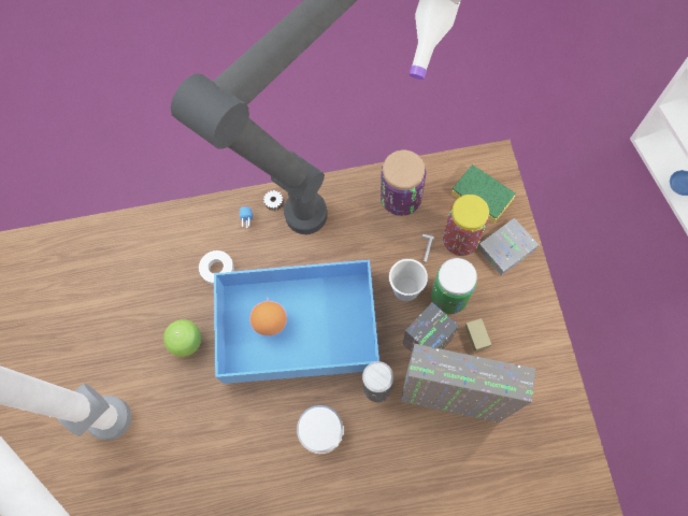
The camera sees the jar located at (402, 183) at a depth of 1.30 m.
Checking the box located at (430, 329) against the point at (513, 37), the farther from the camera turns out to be the point at (513, 37).
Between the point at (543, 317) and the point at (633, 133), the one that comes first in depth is the point at (543, 317).
